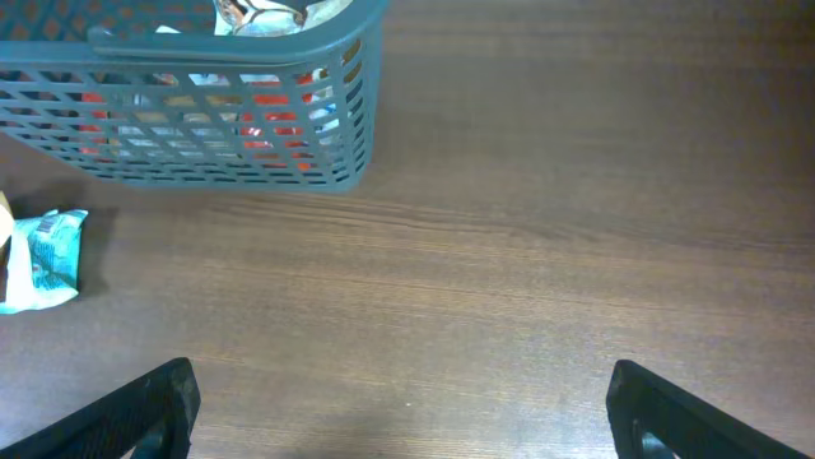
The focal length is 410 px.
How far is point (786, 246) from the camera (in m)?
0.471
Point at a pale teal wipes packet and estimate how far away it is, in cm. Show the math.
Position in the image: (43, 254)
Endpoints: (37, 308), (49, 212)
Span in pixels = sqrt((49 - 37)^2 + (308 - 212)^2) = 97 px
Actual span ≈ 11.0 cm
Depth = focal length * actual span / span in pixels = 410 * 11.0 / 97 = 46.5 cm
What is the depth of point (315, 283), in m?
0.474
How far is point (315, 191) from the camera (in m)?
0.515
